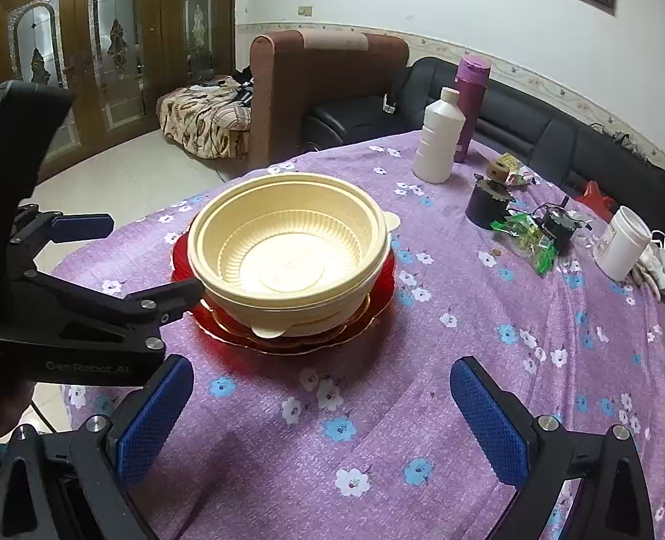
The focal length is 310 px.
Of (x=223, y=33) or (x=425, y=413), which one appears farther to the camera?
(x=223, y=33)

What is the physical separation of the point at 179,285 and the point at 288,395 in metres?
0.121

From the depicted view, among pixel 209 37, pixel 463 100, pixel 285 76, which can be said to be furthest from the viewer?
pixel 209 37

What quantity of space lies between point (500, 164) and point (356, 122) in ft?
3.542

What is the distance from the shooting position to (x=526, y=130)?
112.0 centimetres

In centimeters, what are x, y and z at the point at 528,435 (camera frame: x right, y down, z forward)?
(5.4, 4.6, 6.4)

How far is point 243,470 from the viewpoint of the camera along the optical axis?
0.571 ft

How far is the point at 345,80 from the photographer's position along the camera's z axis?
134.9 centimetres

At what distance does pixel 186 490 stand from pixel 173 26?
3.305 meters

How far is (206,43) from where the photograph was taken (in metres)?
2.316

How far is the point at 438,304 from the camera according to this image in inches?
11.90

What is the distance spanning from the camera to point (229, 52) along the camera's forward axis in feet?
8.445

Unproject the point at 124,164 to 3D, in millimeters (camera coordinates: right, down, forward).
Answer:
(-1675, -853, 1986)

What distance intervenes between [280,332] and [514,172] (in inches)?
21.08

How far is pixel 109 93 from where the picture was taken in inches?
75.65

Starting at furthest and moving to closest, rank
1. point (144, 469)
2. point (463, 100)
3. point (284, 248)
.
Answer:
1. point (463, 100)
2. point (284, 248)
3. point (144, 469)

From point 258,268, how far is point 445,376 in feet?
0.606

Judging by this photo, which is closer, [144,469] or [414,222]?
[144,469]

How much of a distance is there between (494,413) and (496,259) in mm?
326

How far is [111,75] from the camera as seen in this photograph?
1820mm

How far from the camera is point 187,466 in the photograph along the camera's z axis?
167 millimetres

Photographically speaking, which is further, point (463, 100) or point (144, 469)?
point (463, 100)

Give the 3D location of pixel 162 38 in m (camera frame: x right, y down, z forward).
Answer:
(-1.555, -2.161, 1.948)
